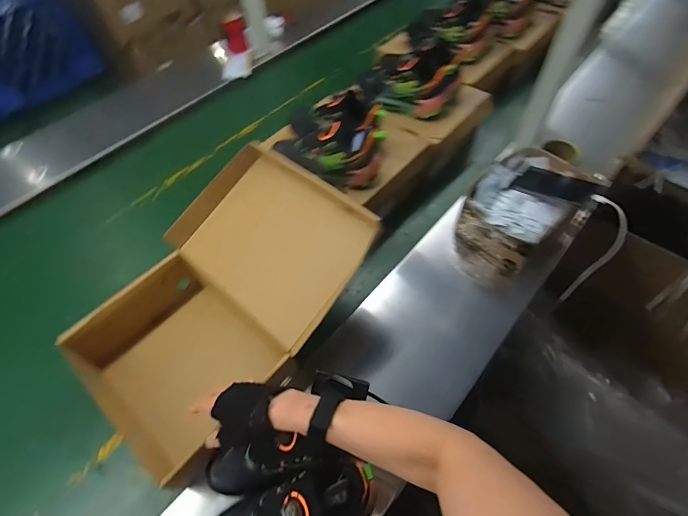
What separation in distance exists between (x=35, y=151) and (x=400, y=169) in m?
1.05

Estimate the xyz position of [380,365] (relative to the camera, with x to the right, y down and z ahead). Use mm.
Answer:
(62, 183, 624)

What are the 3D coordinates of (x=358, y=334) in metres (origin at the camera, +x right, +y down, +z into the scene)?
(0.026, 0.134, 0.647)

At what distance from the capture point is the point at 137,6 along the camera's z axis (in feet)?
6.83

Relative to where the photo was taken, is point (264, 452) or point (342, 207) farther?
point (342, 207)

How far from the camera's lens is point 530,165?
78.6 cm

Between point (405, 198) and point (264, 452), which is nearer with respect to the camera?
point (264, 452)

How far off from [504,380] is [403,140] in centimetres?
59.6

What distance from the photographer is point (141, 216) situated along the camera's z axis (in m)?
0.92

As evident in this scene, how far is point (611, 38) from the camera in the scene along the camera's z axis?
1.29 m

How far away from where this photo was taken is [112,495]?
1.870 feet

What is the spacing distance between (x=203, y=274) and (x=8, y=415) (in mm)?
548

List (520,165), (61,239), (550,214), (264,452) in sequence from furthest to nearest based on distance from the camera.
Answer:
(61,239) > (520,165) > (550,214) > (264,452)

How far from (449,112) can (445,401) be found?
64.5cm

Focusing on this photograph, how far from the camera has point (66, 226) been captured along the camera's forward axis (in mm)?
876

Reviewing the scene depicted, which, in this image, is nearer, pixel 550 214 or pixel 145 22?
pixel 550 214

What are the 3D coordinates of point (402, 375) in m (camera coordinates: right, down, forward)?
(0.108, 0.217, 0.676)

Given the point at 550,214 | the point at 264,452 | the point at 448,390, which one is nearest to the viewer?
the point at 264,452

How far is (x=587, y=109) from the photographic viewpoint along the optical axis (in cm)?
102.3

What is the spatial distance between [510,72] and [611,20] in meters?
0.76

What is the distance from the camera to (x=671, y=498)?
72.7cm

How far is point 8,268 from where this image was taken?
0.83m

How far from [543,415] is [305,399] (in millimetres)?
625
